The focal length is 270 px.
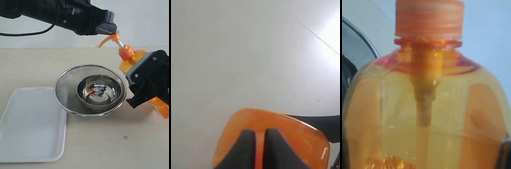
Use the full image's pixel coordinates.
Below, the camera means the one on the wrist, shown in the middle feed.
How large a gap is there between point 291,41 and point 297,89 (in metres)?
0.151

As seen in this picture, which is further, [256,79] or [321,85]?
[321,85]

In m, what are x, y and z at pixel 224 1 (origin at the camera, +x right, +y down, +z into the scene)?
(-0.072, -0.195, 0.641)

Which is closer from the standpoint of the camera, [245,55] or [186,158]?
[186,158]

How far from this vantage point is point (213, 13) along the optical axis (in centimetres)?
59.8

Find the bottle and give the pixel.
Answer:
[296, 137]

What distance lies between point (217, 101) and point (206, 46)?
12.8 centimetres

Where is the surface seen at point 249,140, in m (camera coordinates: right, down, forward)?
(-0.002, 0.022, 0.105)

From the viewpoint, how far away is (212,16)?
23.16 inches

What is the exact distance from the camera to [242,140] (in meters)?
0.105

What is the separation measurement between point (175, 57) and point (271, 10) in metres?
0.320

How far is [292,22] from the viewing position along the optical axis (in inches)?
27.76

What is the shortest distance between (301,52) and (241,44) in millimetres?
153

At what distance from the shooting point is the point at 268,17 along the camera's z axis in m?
0.674

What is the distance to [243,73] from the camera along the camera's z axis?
519 millimetres

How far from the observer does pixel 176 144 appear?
0.382m

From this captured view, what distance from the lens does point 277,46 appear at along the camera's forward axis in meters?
0.617

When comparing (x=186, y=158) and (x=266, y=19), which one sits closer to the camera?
(x=186, y=158)
